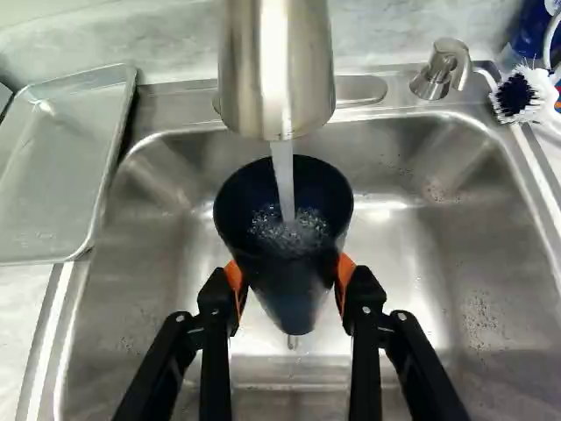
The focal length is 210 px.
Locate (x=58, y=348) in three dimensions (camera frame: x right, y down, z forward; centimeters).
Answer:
(-25.6, 14.4, 22.3)

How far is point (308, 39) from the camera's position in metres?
0.074

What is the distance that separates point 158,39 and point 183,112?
0.110 m

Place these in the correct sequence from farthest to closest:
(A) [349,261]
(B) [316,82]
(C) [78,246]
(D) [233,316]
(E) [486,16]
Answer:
1. (E) [486,16]
2. (C) [78,246]
3. (A) [349,261]
4. (D) [233,316]
5. (B) [316,82]

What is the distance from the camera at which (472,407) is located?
0.266 metres

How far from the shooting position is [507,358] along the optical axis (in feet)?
0.785

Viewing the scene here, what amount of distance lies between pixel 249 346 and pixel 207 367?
1.072ft

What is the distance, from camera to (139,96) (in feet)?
1.126

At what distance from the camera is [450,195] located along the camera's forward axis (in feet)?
1.169

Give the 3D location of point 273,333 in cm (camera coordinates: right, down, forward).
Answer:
(-2.9, 20.9, 38.2)

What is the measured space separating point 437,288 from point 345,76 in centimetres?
38.5

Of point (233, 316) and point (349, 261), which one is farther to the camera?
point (349, 261)

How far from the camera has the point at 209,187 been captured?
0.433 m

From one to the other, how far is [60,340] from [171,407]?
238 millimetres

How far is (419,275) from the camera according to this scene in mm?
387

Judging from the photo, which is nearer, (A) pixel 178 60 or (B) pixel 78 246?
(B) pixel 78 246

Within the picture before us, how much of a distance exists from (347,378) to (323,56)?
422 millimetres

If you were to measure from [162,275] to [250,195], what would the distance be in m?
0.324

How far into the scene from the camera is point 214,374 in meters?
0.091

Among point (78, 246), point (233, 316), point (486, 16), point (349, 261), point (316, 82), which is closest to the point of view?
point (316, 82)

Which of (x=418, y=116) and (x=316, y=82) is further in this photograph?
(x=418, y=116)

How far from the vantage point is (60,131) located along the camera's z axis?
0.324m

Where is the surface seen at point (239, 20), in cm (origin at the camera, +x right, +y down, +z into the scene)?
(-1.8, -7.2, 7.5)
